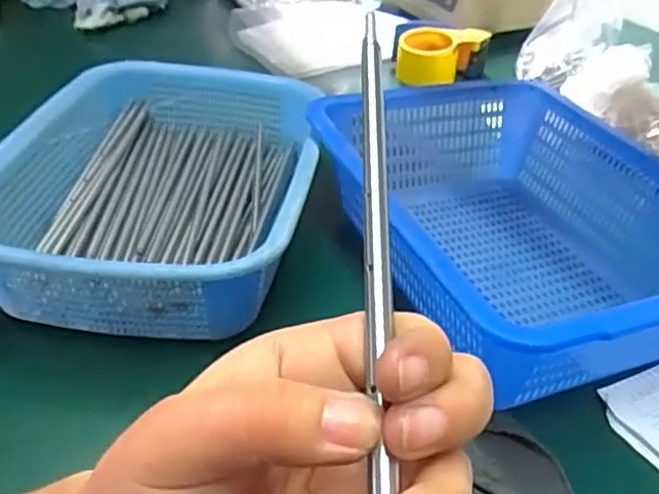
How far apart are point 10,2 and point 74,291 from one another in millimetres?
692

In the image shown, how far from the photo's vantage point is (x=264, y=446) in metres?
0.16

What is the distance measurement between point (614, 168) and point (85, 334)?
0.47 m

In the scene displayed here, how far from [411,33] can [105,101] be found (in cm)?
44.5

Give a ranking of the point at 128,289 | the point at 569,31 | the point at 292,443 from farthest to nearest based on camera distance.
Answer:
the point at 569,31 → the point at 128,289 → the point at 292,443

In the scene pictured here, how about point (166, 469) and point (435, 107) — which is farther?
point (435, 107)

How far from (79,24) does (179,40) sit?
13.1cm

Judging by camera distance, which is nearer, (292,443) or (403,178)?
(292,443)

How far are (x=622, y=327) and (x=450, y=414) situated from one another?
27.5 cm

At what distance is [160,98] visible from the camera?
2.324ft

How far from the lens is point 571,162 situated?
0.65 meters

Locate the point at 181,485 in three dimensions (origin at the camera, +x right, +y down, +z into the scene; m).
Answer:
(-0.035, 0.057, 0.164)

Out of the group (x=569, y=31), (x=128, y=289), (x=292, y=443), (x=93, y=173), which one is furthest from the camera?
(x=569, y=31)

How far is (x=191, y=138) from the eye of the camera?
27.89 inches

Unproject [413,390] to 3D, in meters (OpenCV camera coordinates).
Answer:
(0.020, 0.035, 0.161)

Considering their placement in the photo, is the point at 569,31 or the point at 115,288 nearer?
the point at 115,288

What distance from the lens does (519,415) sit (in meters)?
0.47

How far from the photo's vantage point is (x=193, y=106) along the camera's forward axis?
2.346 ft

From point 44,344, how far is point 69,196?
0.14 metres

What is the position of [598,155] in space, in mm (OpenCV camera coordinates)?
(258, -88, 631)

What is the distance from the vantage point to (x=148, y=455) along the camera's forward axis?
16.3cm

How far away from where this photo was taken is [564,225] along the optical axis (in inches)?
25.70

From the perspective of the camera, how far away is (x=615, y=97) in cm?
79.7
